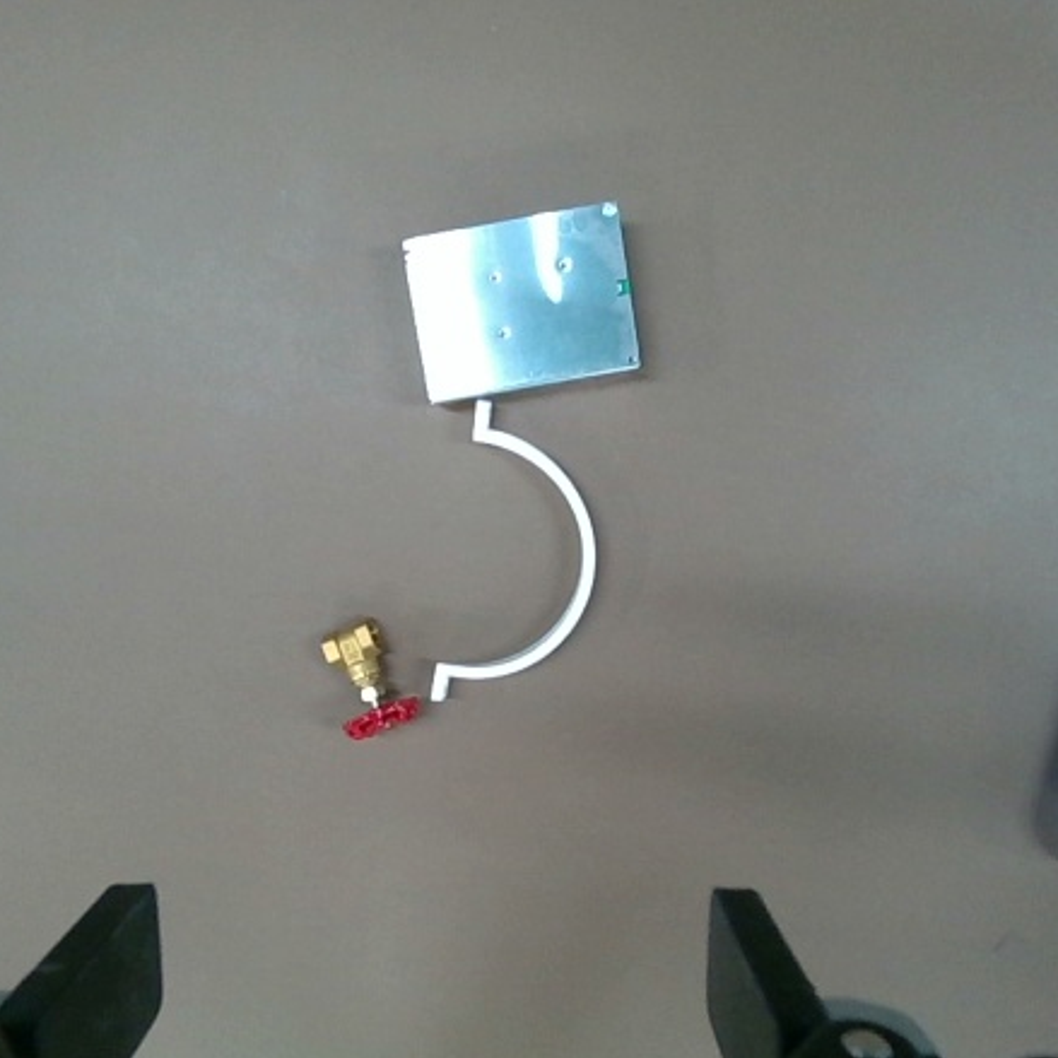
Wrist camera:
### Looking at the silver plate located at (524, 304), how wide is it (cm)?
13.0 centimeters, roughly.

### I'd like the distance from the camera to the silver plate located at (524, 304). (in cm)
The camera is 56.1 centimeters from the silver plate located at (524, 304).

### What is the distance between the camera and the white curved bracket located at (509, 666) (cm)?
62.0 centimeters from the camera.

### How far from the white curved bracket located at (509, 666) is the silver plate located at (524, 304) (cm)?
roughly 23.0 centimeters

